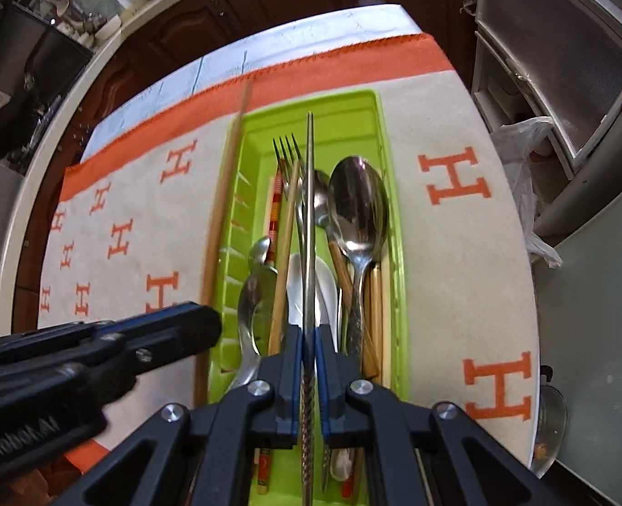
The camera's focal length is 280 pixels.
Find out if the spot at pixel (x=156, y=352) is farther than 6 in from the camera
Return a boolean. False
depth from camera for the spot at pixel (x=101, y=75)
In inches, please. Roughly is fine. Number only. 20
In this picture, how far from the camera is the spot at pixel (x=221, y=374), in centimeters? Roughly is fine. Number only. 15
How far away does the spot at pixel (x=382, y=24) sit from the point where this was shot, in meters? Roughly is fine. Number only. 0.27
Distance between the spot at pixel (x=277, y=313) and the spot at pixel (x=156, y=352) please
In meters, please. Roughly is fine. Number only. 0.08
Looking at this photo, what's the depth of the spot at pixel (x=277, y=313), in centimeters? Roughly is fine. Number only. 16
